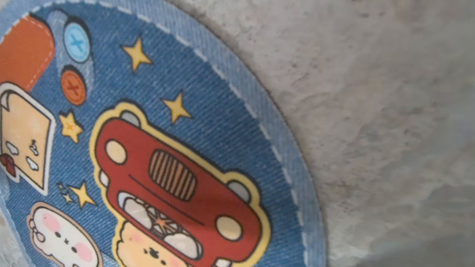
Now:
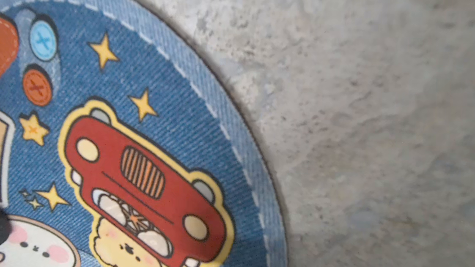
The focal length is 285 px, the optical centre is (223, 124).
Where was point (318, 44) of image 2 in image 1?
[264, 31]
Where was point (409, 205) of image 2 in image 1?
[343, 170]
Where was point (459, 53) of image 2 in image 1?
[374, 38]
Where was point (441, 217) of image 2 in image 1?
[368, 180]
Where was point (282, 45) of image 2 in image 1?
[235, 33]
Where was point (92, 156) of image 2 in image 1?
moved
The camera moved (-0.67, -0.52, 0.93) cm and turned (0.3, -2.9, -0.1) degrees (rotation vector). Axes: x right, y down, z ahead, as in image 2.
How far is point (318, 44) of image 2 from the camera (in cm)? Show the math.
In image 1: (264, 31)
Lens distortion: small, but non-square pixels can throw off triangulation
Estimated depth ≈ 6.2 cm
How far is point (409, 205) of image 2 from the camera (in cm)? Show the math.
In image 1: (343, 170)
Lens distortion: small, but non-square pixels can throw off triangulation
Estimated depth ≈ 6.4 cm
